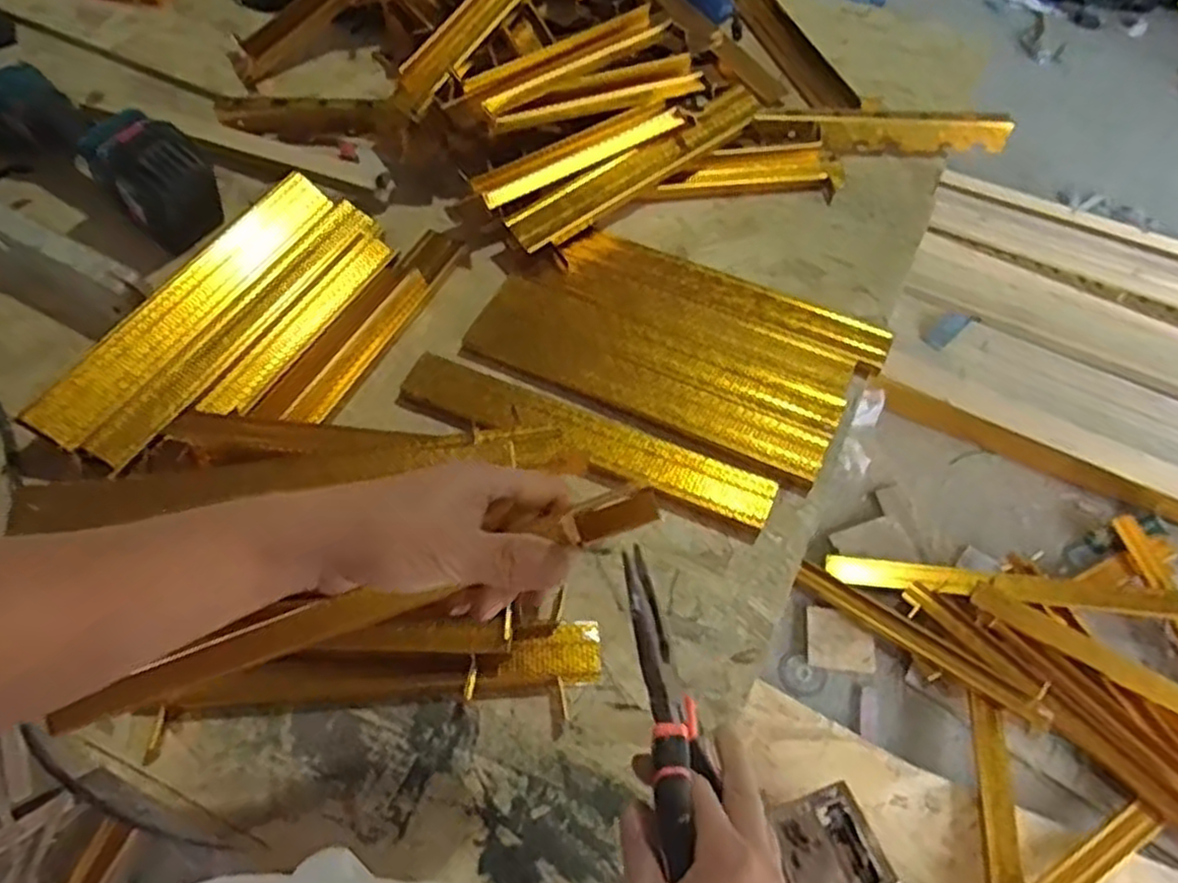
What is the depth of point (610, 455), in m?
0.661
